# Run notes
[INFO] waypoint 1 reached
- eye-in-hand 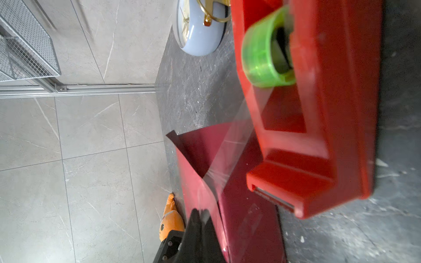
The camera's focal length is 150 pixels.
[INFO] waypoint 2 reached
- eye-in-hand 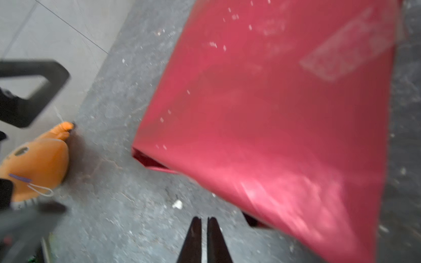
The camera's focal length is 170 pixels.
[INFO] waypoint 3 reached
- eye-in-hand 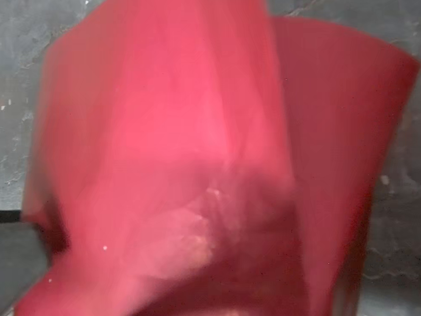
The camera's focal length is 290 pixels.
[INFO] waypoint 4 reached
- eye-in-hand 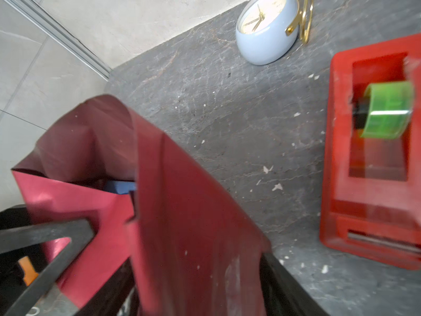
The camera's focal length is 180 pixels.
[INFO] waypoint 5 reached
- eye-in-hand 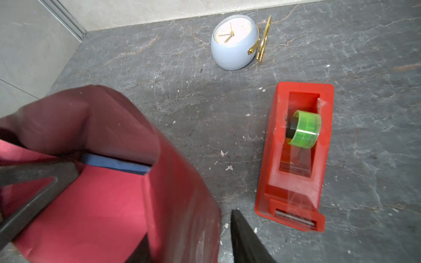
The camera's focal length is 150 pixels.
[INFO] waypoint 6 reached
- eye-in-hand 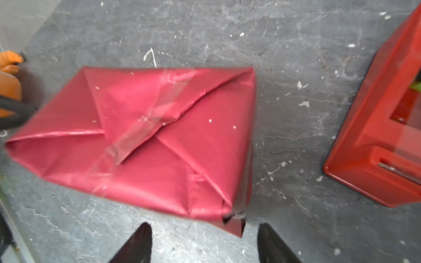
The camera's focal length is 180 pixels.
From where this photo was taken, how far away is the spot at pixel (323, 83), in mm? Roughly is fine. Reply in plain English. The distance from the camera to the spot at pixel (323, 83) is 216 mm.
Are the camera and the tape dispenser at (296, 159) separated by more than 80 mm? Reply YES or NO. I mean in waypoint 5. YES
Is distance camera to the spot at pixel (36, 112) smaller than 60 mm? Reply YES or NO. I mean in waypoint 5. NO
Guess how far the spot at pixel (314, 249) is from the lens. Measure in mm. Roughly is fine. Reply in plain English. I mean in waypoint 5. The spot at pixel (314, 249) appears at a camera distance of 169 mm.
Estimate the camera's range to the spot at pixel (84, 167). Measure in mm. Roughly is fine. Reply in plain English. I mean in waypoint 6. The spot at pixel (84, 167) appears at a camera distance of 95 mm.
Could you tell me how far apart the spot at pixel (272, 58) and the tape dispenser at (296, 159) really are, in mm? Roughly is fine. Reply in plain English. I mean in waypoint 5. Measured in 3D, the distance from the spot at pixel (272, 58) to the tape dispenser at (296, 159) is 207 mm.
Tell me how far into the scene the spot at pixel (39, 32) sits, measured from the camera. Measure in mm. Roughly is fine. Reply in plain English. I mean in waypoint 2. The image puts the spot at pixel (39, 32) at a depth of 448 mm.
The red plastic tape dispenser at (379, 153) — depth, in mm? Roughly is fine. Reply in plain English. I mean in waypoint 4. The red plastic tape dispenser at (379, 153) is at a depth of 128 mm.
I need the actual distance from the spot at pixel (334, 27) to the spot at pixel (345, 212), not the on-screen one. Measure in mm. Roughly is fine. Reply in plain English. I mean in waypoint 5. Measured point to point, the spot at pixel (334, 27) and the spot at pixel (345, 212) are 292 mm apart.
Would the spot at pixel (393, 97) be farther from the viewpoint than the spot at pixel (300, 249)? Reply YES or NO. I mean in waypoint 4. NO
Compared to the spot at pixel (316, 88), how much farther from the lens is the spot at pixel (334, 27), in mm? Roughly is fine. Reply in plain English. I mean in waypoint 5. Taking the spot at pixel (316, 88) as the reference, the spot at pixel (334, 27) is farther away by 101 mm.
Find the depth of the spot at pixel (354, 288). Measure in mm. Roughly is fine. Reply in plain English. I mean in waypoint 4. The z-distance from the camera to the spot at pixel (354, 288) is 152 mm.
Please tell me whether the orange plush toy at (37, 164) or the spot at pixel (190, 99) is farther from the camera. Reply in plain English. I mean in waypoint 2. Comparing the spot at pixel (190, 99) and the orange plush toy at (37, 164), the more distant object is the orange plush toy at (37, 164).
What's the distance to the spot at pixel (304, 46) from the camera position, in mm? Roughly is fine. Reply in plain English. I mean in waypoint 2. Along the camera's viewing axis, the spot at pixel (304, 46) is 75 mm out.
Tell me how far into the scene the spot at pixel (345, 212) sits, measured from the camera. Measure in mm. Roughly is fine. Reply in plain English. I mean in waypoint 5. The distance between the lens and the spot at pixel (345, 212) is 173 mm.
